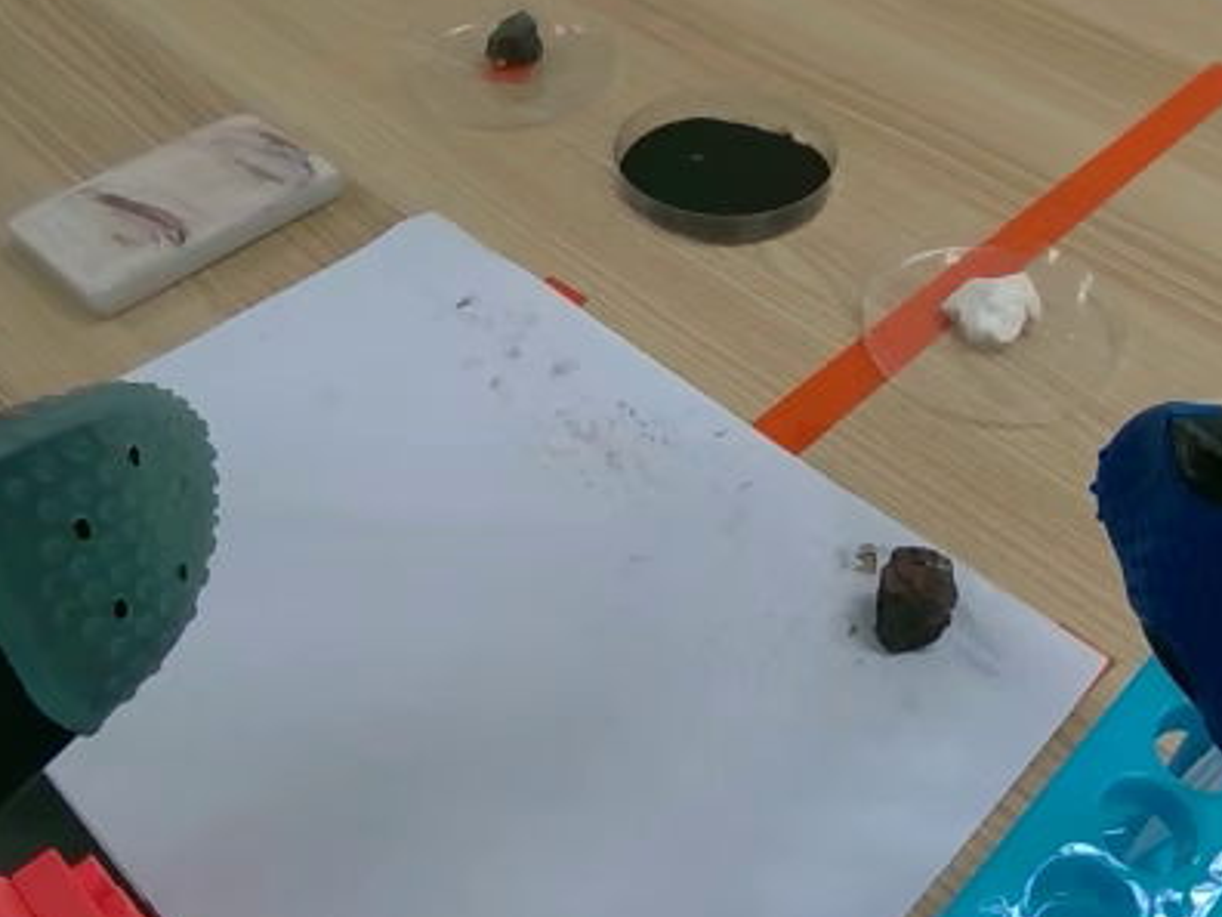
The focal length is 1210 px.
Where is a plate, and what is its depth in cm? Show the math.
Pixel: (177, 205)
Endpoints: (45, 271), (310, 152)
Size in pixels = √((310 − 45)² + (271 − 152)²) = 290 px
Actual size ≈ 10.0 cm
Depth = focal length × actual size ÷ size in pixels = 1210 × 10.0 ÷ 290 = 41.7 cm
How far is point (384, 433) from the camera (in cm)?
38.0
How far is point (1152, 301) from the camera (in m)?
0.437
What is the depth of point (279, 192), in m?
0.438
